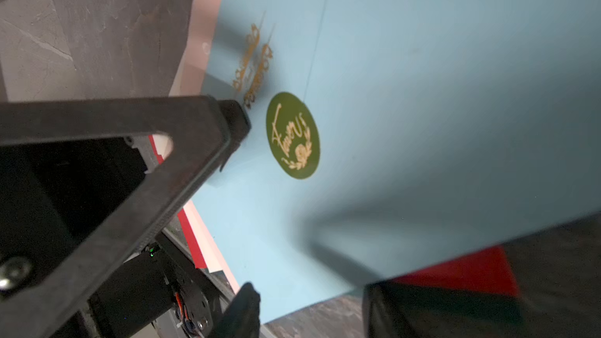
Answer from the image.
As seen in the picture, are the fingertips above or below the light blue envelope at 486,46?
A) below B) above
A
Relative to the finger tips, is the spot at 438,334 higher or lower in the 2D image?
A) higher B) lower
B
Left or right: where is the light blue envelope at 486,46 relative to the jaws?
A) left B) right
B
